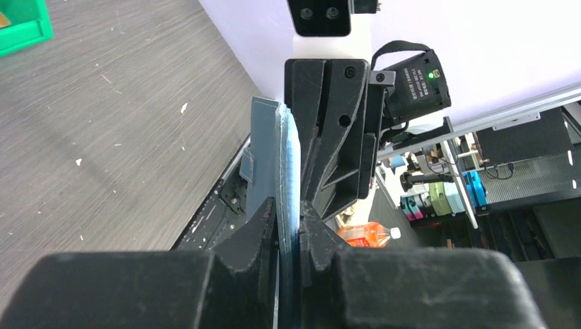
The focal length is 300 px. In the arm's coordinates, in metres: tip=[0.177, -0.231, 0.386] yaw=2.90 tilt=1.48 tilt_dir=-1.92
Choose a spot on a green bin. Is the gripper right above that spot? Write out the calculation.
Green bin: at (29, 30)
Spot straight below the gripper: (36, 283)
Offset right in the image ≈ -0.131 m
Offset up in the image ≈ 0.279 m
Image right, in the arm's axes = (cos(yaw), sin(yaw)) = (cos(2.90), sin(2.90)) = (-0.971, 0.239)
Image up, in the arm's axes = (-sin(yaw), cos(yaw)) = (-0.239, -0.971)
Move = offset right × image right + offset up × image up = -0.131 × (-0.971, 0.239) + 0.279 × (-0.239, -0.971) = (0.061, -0.302) m
New position = tip + move = (0.177, -0.231) + (0.061, -0.302) = (0.238, -0.533) m
Length of the move = √(0.061² + (-0.302)²) = 0.308 m
Lined up (within 0.02 m)? 0.308 ≥ 0.02, so no
